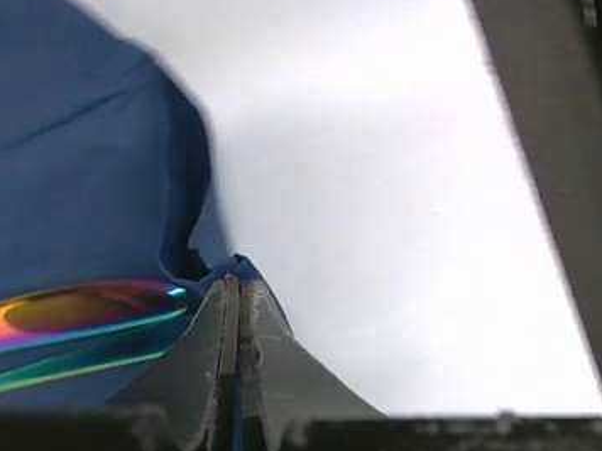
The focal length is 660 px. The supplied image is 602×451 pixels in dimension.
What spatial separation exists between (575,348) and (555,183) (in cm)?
5.0

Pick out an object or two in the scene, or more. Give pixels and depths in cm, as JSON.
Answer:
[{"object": "dark navy paper napkin", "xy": [22, 149], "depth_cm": 21.2}]

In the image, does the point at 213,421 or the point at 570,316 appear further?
the point at 570,316

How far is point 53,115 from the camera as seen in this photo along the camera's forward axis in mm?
210

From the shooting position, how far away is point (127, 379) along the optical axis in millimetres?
211

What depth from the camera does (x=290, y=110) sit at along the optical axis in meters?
0.209

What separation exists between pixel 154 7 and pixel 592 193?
14.8cm

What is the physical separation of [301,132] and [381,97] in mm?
27

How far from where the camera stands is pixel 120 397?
0.084m

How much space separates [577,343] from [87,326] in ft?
0.496

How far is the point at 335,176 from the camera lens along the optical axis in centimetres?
20.8

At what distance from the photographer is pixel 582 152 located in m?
0.204

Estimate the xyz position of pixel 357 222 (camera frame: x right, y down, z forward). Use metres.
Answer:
(0.017, -0.001, 0.207)

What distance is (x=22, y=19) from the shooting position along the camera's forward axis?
212 millimetres

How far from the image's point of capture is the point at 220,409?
8.1 cm

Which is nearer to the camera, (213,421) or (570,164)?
(213,421)

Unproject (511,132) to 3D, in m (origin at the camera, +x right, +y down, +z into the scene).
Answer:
(0.064, -0.028, 0.206)
